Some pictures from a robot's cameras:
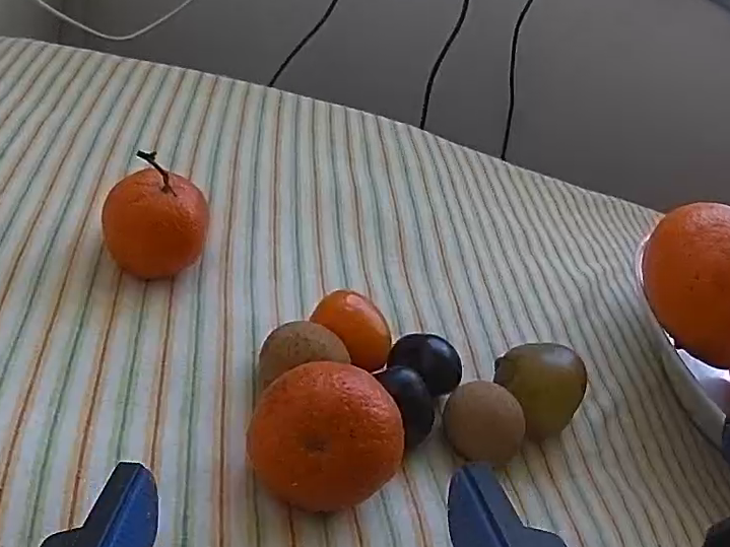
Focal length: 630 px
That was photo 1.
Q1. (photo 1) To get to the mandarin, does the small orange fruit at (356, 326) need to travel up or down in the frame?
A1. down

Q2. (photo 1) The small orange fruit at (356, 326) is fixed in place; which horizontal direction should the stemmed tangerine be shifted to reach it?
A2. right

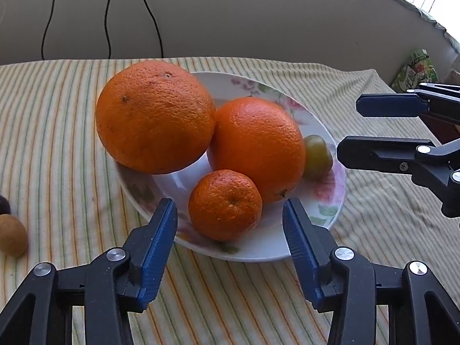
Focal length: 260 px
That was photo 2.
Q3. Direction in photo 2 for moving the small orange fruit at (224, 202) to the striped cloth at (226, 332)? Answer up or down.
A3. down

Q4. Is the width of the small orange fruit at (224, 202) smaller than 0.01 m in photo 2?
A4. No.

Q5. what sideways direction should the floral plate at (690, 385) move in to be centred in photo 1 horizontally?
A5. left

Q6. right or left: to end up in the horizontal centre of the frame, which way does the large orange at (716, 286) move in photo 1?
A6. left

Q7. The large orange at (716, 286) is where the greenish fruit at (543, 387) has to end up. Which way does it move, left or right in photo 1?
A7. right

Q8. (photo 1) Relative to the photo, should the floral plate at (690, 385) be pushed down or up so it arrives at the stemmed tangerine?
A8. up

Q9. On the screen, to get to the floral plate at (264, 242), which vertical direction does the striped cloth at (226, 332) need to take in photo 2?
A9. up

